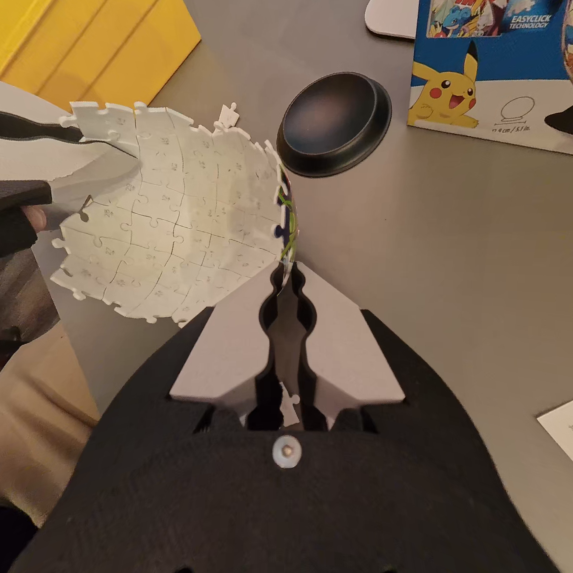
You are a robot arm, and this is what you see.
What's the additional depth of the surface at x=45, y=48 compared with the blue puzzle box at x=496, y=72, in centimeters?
10.2 cm
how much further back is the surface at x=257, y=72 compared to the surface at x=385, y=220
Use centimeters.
7.9 cm
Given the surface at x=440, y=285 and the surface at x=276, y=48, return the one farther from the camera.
The surface at x=276, y=48
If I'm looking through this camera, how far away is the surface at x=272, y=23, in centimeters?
24.8 cm
